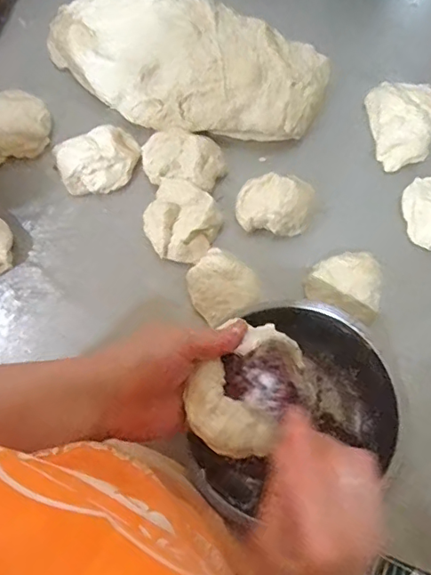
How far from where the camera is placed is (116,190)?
575mm

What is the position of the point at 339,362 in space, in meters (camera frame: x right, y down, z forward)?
(0.127, 0.077, 0.523)

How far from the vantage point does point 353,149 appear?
1.935 ft

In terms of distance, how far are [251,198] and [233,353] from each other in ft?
0.659

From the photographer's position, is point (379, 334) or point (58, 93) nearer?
point (379, 334)

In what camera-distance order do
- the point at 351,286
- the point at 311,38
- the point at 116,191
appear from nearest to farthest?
the point at 351,286
the point at 116,191
the point at 311,38

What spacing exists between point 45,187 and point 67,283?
0.370 ft

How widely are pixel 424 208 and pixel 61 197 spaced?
0.388 metres

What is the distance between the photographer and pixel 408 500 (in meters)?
0.487

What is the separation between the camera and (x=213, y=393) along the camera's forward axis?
0.388 metres

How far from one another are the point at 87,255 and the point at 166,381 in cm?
23.2

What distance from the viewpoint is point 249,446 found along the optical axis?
1.262 ft

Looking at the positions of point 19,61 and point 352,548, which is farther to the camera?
point 19,61

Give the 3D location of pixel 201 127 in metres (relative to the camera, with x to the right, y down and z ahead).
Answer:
(-0.016, -0.174, 0.571)

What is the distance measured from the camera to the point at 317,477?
1.034 ft

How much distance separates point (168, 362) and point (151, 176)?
268mm

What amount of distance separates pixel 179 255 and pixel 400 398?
0.256 m

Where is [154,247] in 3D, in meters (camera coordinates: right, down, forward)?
(-0.064, -0.041, 0.542)

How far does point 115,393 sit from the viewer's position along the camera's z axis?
0.357m

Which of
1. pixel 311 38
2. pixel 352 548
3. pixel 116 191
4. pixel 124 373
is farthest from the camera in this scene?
pixel 311 38

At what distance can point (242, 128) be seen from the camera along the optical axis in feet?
1.858

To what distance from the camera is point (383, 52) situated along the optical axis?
80.9 centimetres

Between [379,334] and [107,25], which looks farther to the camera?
[107,25]
